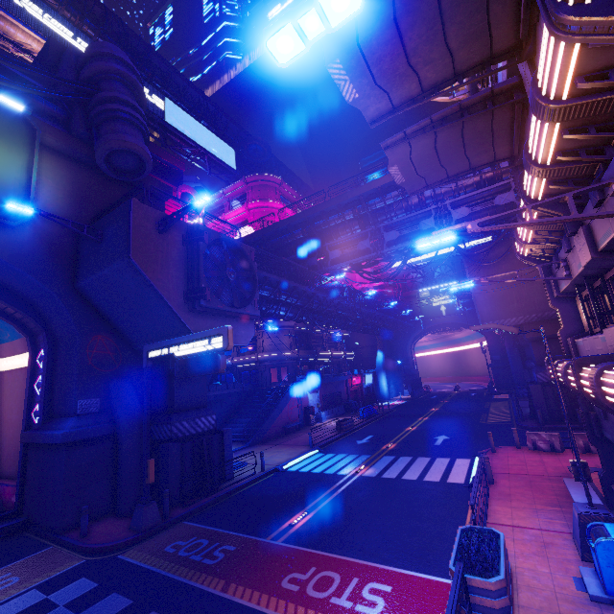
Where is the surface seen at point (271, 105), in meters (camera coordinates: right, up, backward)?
(-8.49, 47.65, -72.44)

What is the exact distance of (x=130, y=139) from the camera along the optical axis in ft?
51.0

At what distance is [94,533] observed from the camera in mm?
12102

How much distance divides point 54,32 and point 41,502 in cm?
4206

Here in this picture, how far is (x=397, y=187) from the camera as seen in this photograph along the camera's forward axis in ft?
77.8

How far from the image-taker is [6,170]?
13.2 m

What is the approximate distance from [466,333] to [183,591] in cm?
6925

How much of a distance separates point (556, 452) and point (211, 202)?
5366 cm

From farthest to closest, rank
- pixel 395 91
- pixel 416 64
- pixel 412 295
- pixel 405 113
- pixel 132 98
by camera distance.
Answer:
pixel 405 113 → pixel 412 295 → pixel 132 98 → pixel 395 91 → pixel 416 64

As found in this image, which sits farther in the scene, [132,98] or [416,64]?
[132,98]

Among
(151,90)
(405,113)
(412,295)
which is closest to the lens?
(151,90)

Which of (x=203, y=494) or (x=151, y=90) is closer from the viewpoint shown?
(x=203, y=494)

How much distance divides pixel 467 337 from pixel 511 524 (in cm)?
6697

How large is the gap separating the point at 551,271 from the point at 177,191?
4123 cm

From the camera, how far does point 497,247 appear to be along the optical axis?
2317 cm

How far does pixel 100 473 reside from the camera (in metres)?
14.0

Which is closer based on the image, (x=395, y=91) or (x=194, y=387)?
(x=395, y=91)

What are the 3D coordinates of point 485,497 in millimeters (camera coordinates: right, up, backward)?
(6675, -7105, -11453)

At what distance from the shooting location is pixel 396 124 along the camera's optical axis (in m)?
72.6

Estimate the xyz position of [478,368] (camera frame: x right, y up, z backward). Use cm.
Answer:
(3859, -1395, -6919)

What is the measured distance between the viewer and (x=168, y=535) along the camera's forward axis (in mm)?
11695

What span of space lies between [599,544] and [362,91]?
475 inches

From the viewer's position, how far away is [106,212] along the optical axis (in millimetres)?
15617
